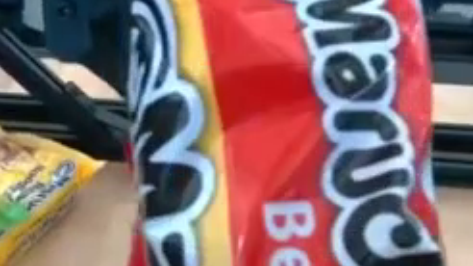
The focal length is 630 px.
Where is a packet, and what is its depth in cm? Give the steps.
Pixel: (306, 153)
Edges: (141, 215), (434, 209)
Apparent span = sqrt((434 - 141)^2 + (215 - 209)^2) = 293 px
Actual span: about 3.2 cm
Distance = focal length * actual span / apparent span = 630 * 3.2 / 293 = 6.9 cm
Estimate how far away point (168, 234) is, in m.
0.07
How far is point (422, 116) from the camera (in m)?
0.07
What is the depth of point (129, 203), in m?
0.50
